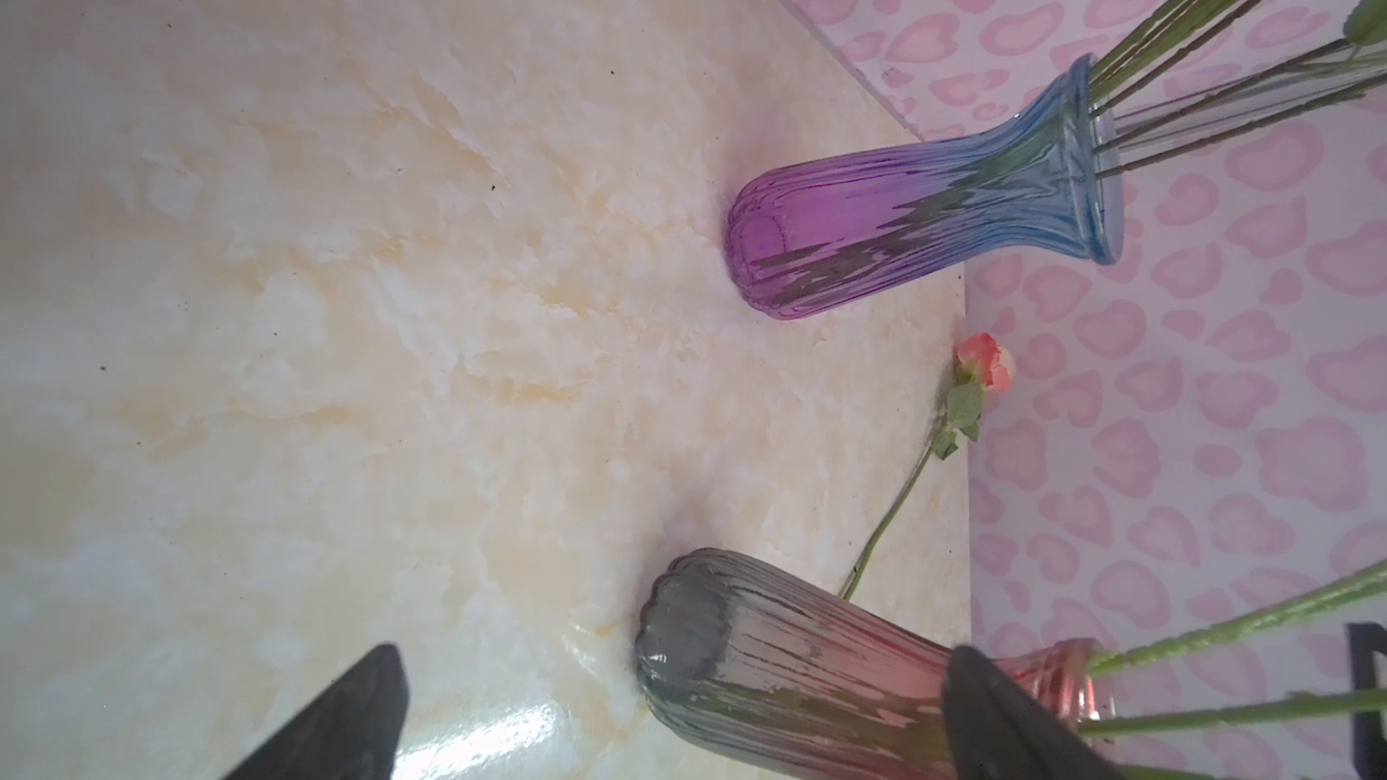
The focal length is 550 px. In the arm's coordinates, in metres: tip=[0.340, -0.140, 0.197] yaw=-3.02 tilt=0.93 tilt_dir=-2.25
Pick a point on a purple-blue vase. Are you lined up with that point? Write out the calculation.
Purple-blue vase: at (844, 227)
Spot straight below the gripper: (347, 538)
Gap right in the picture: about 0.254 m
Gap up in the picture: about 0.165 m
Picture right, in the arm's axes = (cos(yaw), sin(yaw)) = (cos(-3.02), sin(-3.02)) = (-0.993, -0.121)
Picture up, in the arm's axes = (-sin(yaw), cos(yaw)) = (0.121, -0.993)
Move = gap right * picture right + gap up * picture up = 0.254 * (-0.993, -0.121) + 0.165 * (0.121, -0.993) = (-0.232, -0.195) m
New position = tip + move = (0.340, -0.140) + (-0.232, -0.195) = (0.108, -0.335) m
Length of the move = sqrt((-0.232)^2 + (-0.195)^2) = 0.303 m
Lined up (within 0.02 m)? 0.303 >= 0.02, so no
